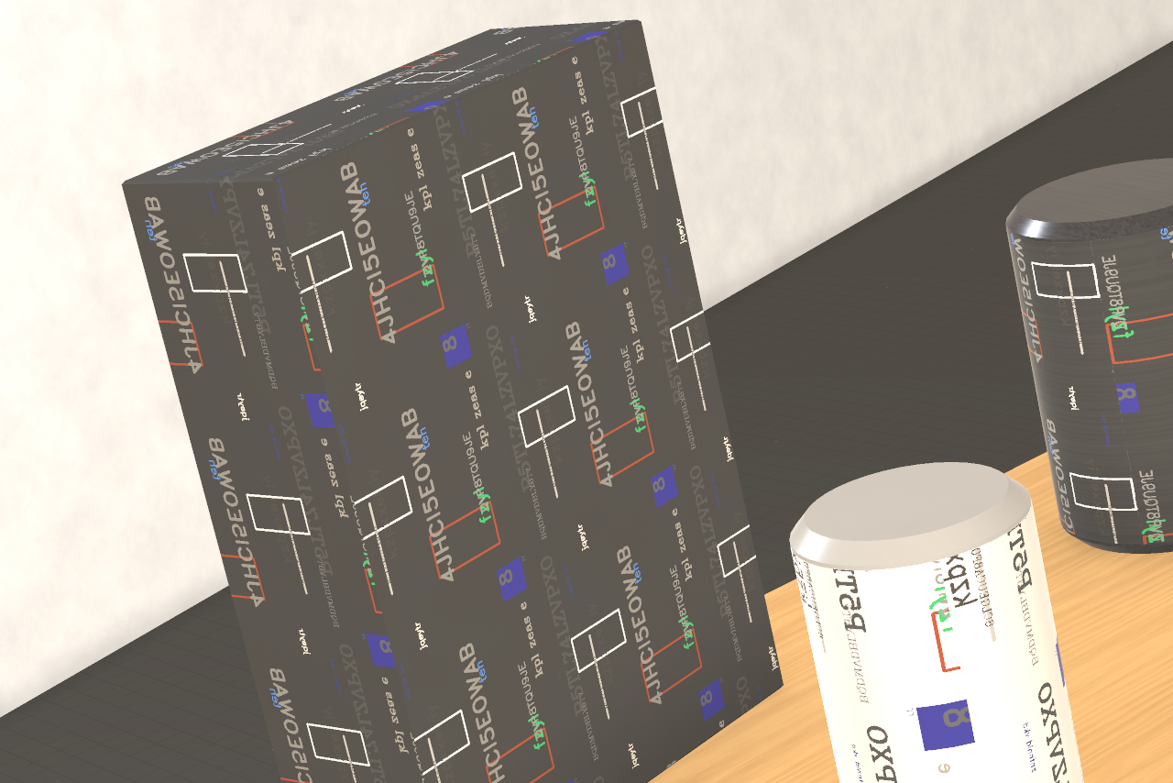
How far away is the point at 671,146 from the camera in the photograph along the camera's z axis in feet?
14.51

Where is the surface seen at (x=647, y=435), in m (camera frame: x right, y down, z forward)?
(0.017, 0.012, 0.881)

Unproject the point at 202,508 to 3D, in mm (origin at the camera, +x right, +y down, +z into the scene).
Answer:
(-465, 142, 3738)

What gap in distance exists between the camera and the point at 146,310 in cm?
366.2

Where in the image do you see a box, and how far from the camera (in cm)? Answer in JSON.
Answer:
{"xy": [464, 420], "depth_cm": 82.5}

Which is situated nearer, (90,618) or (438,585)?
(438,585)

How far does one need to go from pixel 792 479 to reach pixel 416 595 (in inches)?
113.94

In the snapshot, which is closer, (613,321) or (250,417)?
(250,417)

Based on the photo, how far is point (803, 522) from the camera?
67.0cm

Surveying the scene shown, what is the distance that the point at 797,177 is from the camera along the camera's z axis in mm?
4657

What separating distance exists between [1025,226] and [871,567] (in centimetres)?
33.2

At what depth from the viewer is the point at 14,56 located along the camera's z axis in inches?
137.86

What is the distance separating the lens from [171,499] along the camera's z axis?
3.70m

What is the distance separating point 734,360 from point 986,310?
0.35 meters

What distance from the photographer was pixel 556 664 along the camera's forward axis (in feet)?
2.81

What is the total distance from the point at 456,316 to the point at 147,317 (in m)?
2.88

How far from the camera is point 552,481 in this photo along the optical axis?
33.53 inches
